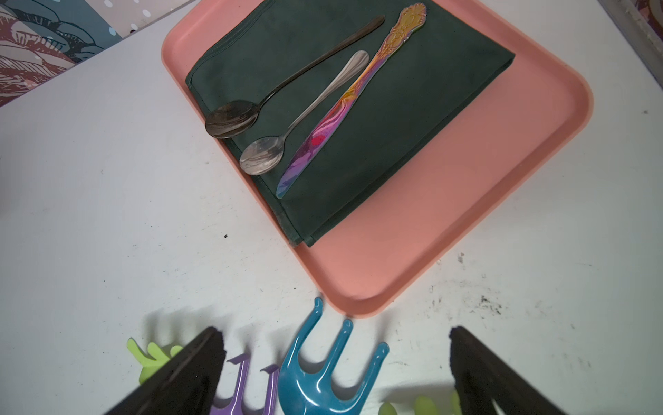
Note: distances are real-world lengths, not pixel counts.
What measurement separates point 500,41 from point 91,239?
471mm

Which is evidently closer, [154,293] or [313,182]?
[313,182]

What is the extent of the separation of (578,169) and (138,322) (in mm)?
429

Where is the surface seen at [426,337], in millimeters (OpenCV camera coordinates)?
(76, 100, 190)

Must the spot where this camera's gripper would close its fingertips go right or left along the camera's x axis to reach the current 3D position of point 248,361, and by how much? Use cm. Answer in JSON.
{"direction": "left", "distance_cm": 7.7}

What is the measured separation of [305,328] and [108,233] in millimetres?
254

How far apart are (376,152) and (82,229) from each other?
0.35m

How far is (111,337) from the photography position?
0.24 meters

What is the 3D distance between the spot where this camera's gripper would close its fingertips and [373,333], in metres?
0.12

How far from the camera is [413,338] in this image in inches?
7.53

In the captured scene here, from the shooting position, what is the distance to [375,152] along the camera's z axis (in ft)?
0.69

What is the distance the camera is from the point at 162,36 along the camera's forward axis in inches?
12.13

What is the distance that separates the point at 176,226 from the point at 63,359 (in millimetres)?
177

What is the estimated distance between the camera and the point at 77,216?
0.28 m

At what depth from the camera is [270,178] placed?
0.762 feet

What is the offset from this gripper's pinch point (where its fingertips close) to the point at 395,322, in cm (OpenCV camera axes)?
(5.3, 4.1, 10.1)

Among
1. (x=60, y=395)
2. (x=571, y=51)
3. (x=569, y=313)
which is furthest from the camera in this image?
(x=60, y=395)

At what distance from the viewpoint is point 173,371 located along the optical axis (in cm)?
7.0

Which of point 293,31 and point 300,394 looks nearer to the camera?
point 300,394

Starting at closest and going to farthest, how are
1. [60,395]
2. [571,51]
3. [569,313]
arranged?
[569,313]
[571,51]
[60,395]

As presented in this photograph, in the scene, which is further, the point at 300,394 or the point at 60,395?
the point at 60,395

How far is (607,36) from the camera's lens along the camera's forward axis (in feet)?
0.66

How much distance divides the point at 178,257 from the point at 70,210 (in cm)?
16.8

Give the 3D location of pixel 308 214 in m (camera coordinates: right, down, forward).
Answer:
(-0.020, 0.007, 0.199)

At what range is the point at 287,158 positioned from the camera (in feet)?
0.77

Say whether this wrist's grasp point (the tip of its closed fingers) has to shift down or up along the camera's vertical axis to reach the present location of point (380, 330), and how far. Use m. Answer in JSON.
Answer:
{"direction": "down", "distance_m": 0.048}

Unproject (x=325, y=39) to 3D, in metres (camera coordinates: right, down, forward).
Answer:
(-0.008, -0.164, 0.248)
